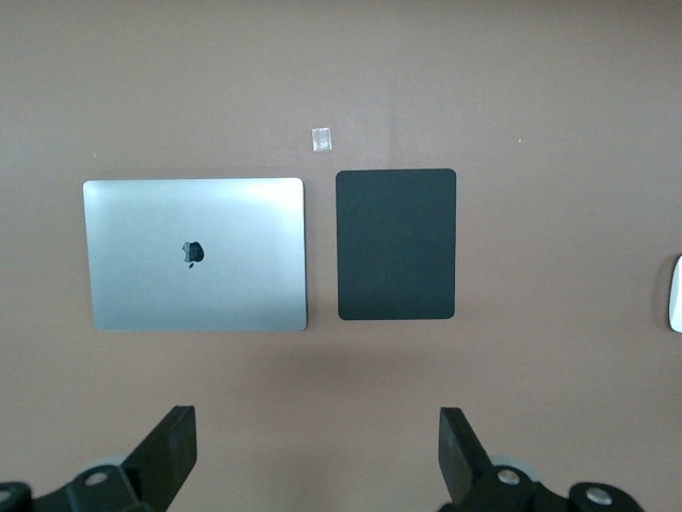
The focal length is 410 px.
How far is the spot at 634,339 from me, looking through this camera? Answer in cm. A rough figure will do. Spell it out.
fifty-eight centimetres
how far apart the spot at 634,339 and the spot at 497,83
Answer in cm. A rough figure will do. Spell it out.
forty-one centimetres
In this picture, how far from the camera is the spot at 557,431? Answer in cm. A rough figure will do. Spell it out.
sixty centimetres
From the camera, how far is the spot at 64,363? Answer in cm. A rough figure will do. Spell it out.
sixty centimetres
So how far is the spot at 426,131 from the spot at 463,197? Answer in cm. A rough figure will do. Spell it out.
ten centimetres
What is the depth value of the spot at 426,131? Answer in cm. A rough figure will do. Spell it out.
fifty-five centimetres
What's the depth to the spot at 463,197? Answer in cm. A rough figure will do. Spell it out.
fifty-six centimetres
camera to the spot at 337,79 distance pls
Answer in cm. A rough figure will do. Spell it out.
fifty-four centimetres
